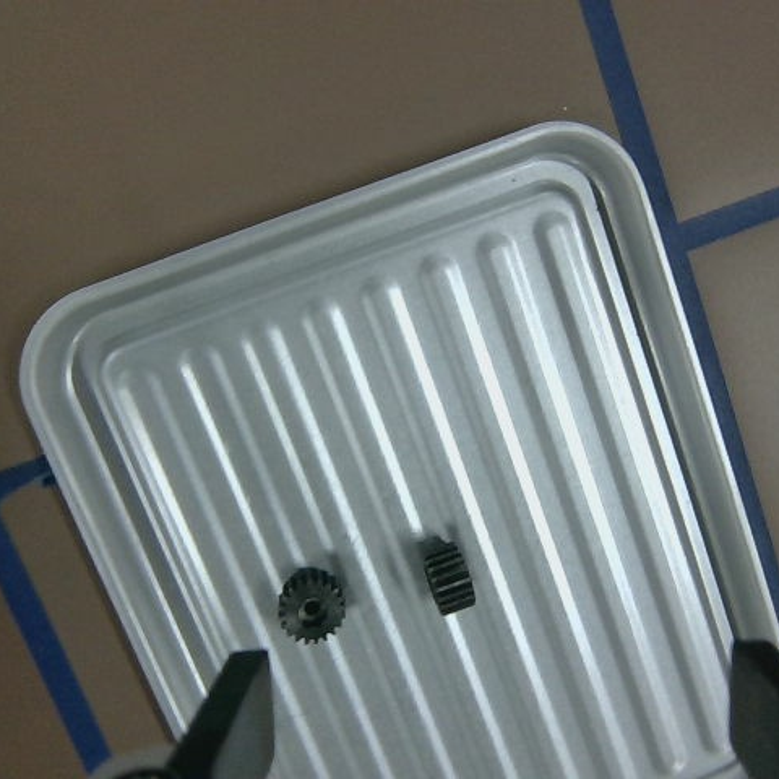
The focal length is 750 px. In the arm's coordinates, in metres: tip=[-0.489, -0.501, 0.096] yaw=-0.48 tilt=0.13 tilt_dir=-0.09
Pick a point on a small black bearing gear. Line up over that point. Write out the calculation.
Small black bearing gear: at (448, 576)
Spot straight below the gripper: (445, 554)
Error right in the image ≈ 0.000 m
Error up in the image ≈ -0.006 m
Image right, in the arm's axes = (cos(yaw), sin(yaw)) = (cos(-0.48), sin(-0.48)) = (0.887, -0.462)
Image up, in the arm's axes = (-sin(yaw), cos(yaw)) = (0.462, 0.887)
Move = error right × image right + error up × image up = 0.000 × (0.887, -0.462) + (-0.006) × (0.462, 0.887) = (-0.003, -0.005) m
New position = tip + move = (-0.489, -0.501) + (-0.003, -0.005) = (-0.492, -0.506) m
Distance to move = √((-0.003)² + (-0.005)²) = 0.006 m
Lined up before the move (within 0.02 m)? 0.006 < 0.02, so yes
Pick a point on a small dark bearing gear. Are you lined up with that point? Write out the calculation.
Small dark bearing gear: at (312, 601)
Spot straight below the gripper: (445, 554)
Error right in the image ≈ -0.043 m
Error up in the image ≈ -0.015 m
Image right, in the arm's axes = (cos(yaw), sin(yaw)) = (cos(-0.48), sin(-0.48)) = (0.887, -0.462)
Image up, in the arm's axes = (-sin(yaw), cos(yaw)) = (0.462, 0.887)
Move = error right × image right + error up × image up = -0.043 × (0.887, -0.462) + (-0.015) × (0.462, 0.887) = (-0.045, 0.007) m
New position = tip + move = (-0.489, -0.501) + (-0.045, 0.007) = (-0.534, -0.494) m
Distance to move = √((-0.045)² + 0.007²) = 0.046 m
Lined up (within 0.02 m)? 0.046 ≥ 0.02, so no
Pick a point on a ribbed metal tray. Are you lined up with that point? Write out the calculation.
Ribbed metal tray: at (445, 349)
Spot straight below the gripper: (445, 554)
Error right in the image ≈ 0.002 m
Error up in the image ≈ 0.065 m
Image right, in the arm's axes = (cos(yaw), sin(yaw)) = (cos(-0.48), sin(-0.48)) = (0.887, -0.462)
Image up, in the arm's axes = (-sin(yaw), cos(yaw)) = (0.462, 0.887)
Move = error right × image right + error up × image up = 0.002 × (0.887, -0.462) + 0.065 × (0.462, 0.887) = (0.032, 0.057) m
New position = tip + move = (-0.489, -0.501) + (0.032, 0.057) = (-0.457, -0.444) m
Distance to move = √(0.032² + 0.057²) = 0.065 m
Lined up (within 0.02 m)? 0.065 ≥ 0.02, so no
